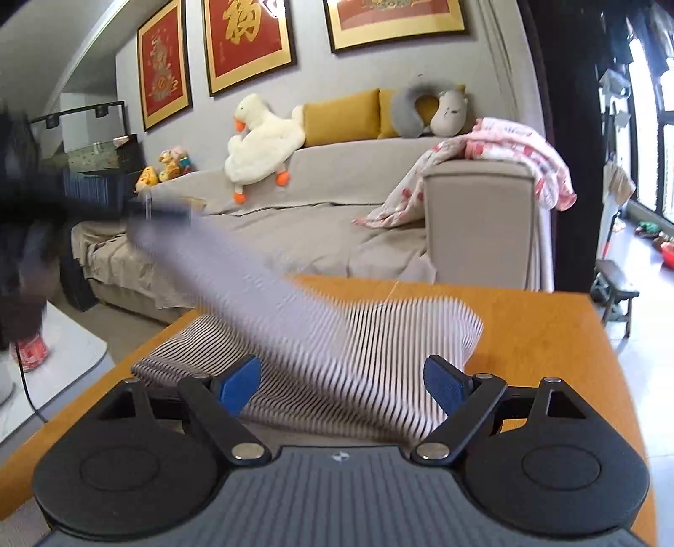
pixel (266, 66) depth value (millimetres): 1464
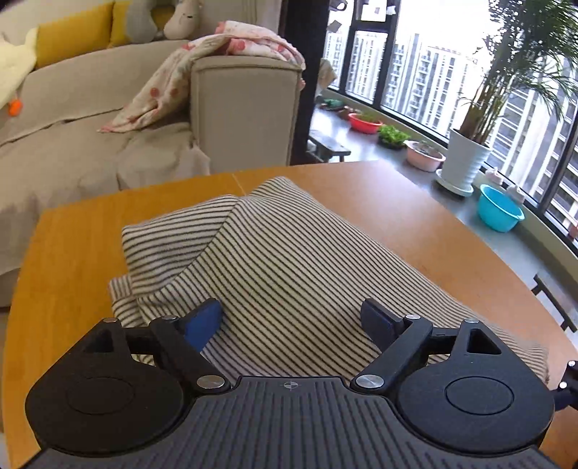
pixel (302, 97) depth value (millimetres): 1125
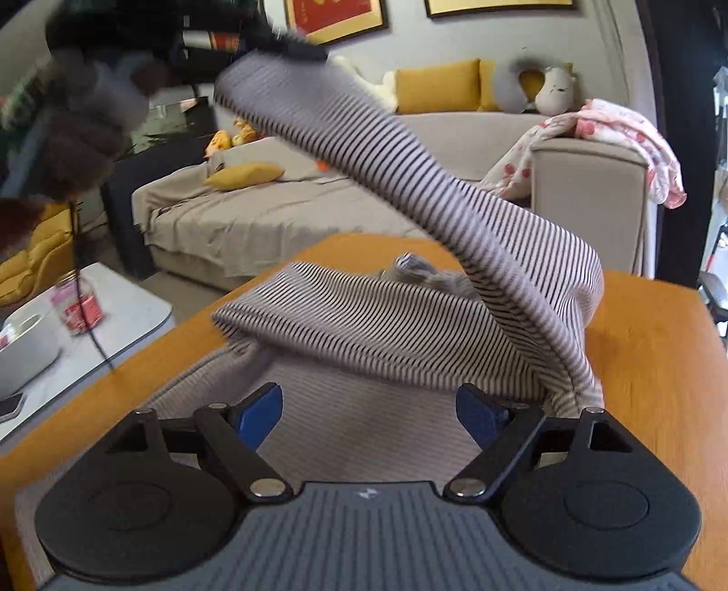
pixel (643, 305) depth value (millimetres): 259
